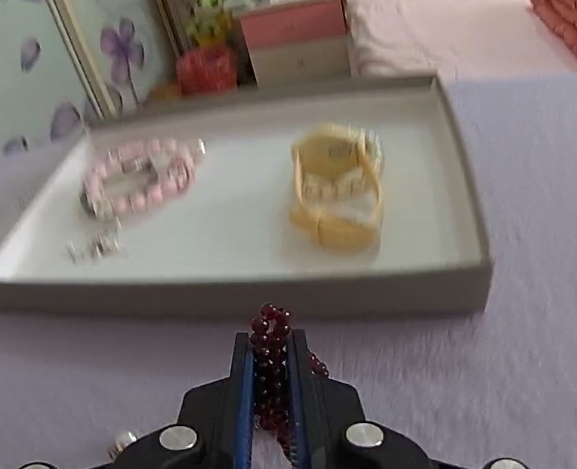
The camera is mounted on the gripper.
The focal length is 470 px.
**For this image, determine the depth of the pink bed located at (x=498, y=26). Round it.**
It's roughly 1.22 meters from the lens.

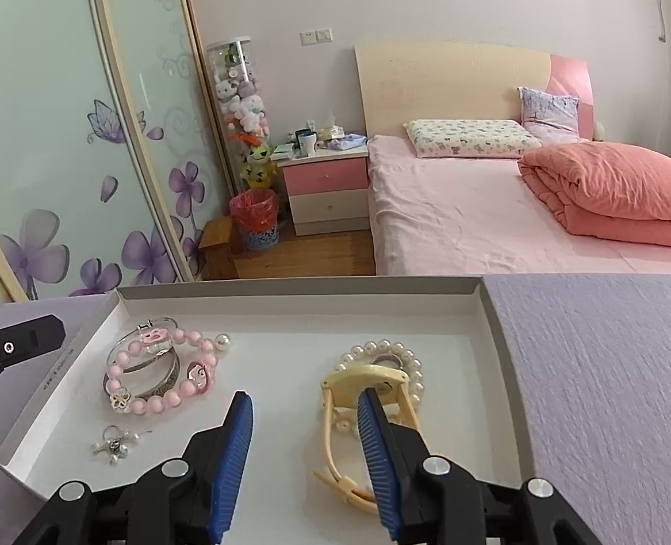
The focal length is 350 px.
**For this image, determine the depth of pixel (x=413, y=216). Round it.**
It's roughly 1.10 meters from the lens.

